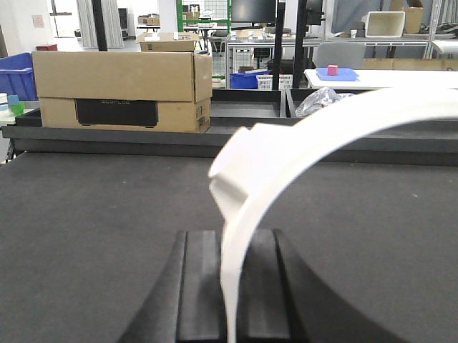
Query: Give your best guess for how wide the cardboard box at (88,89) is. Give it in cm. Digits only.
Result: 21.4
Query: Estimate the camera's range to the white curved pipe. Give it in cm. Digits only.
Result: 8.7
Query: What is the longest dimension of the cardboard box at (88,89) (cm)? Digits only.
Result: 49.4
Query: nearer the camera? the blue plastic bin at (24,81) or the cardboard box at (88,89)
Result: cardboard box
